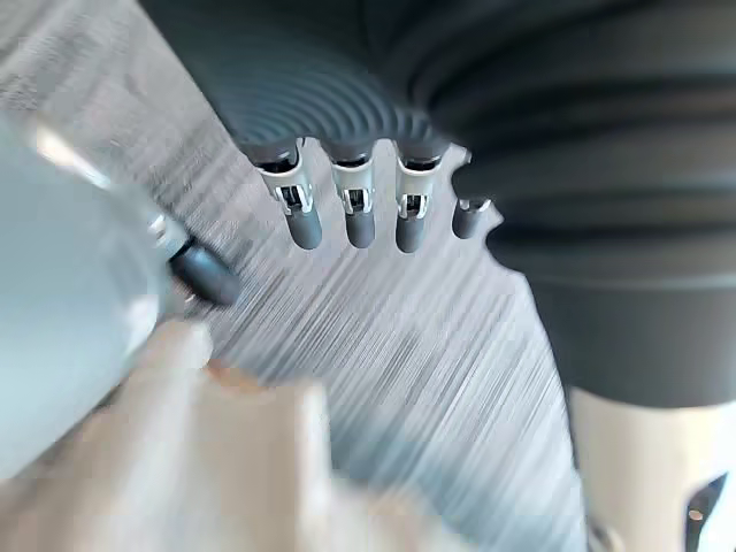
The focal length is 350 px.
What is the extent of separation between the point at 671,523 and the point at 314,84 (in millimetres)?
110

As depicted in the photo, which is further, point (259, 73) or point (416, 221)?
point (416, 221)

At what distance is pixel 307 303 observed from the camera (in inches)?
25.86

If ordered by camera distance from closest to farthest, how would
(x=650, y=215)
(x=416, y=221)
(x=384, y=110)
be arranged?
(x=650, y=215), (x=384, y=110), (x=416, y=221)

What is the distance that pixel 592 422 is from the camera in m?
0.070

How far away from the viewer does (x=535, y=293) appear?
0.228 feet

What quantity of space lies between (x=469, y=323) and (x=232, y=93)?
0.693 m

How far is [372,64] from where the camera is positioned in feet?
0.205

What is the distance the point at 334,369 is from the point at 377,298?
0.527 ft

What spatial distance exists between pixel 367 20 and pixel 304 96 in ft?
0.085

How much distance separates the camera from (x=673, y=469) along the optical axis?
62 mm

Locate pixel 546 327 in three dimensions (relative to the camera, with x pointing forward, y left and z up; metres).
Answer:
(0.072, -0.035, -0.008)

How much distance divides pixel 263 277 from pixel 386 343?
265 mm

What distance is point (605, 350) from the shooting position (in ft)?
0.205

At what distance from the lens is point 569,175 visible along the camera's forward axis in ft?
0.173

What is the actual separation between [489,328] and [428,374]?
0.533 feet

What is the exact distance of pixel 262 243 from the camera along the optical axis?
0.634 metres

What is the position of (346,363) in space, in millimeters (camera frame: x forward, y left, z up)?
(671, 60, -149)

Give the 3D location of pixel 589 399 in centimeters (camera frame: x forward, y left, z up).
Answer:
(7.0, -4.2, -2.2)

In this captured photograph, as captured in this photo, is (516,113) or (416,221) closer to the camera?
(516,113)

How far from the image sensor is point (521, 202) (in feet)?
0.201

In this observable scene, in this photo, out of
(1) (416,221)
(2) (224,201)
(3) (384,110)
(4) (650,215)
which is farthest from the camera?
(2) (224,201)

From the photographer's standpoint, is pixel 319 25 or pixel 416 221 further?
pixel 416 221
